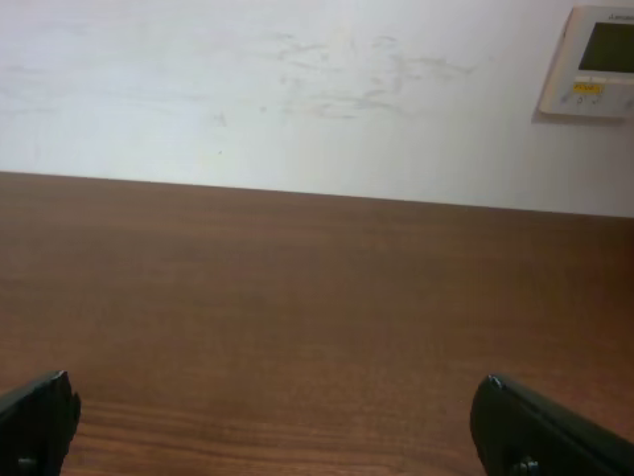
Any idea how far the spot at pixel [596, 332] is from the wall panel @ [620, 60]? Around 0.352 m, point to point.
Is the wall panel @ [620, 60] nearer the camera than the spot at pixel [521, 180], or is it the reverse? The wall panel @ [620, 60] is nearer the lens.
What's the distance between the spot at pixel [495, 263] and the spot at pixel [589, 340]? Around 0.129 m, point to point.
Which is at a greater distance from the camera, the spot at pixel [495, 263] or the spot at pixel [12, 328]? Looks like the spot at pixel [495, 263].
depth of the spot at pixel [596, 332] About 0.422 m from the camera.
